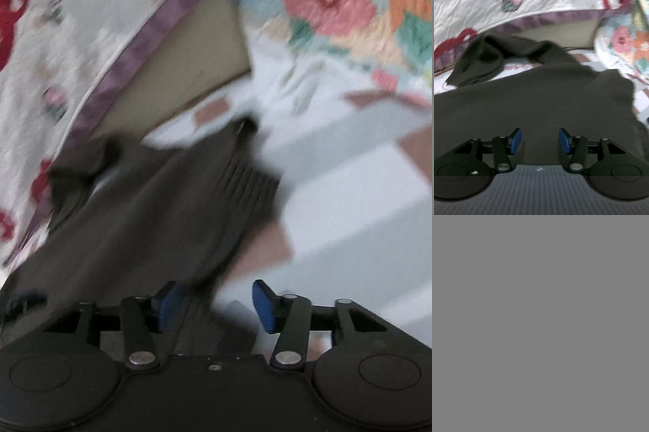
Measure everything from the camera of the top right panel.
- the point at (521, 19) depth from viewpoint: 0.310 m
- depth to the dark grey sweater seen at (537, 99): 0.249 m
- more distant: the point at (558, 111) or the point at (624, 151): the point at (558, 111)
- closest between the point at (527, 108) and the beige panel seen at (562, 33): the point at (527, 108)
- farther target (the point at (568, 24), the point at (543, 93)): the point at (568, 24)
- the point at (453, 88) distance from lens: 0.276 m
